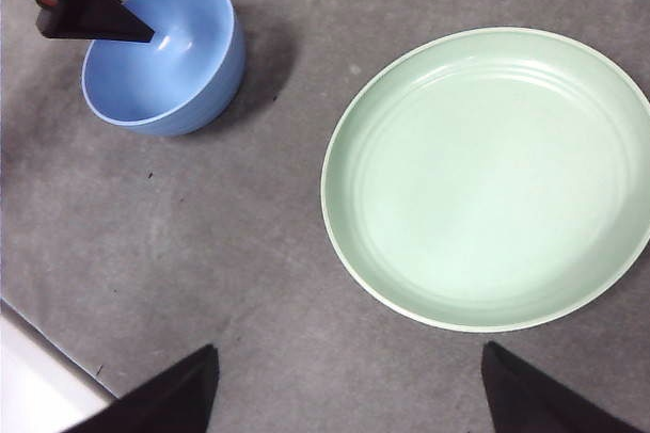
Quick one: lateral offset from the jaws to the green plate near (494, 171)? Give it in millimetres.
94 mm right.

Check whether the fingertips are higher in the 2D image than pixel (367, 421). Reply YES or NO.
YES.

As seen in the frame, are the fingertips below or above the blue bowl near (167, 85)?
Below.

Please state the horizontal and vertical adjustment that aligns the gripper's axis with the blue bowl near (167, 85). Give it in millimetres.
160 mm left and 48 mm up.

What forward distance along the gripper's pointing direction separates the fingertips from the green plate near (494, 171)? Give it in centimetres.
20.8 cm.

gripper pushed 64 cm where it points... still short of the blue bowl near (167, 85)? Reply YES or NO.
NO.

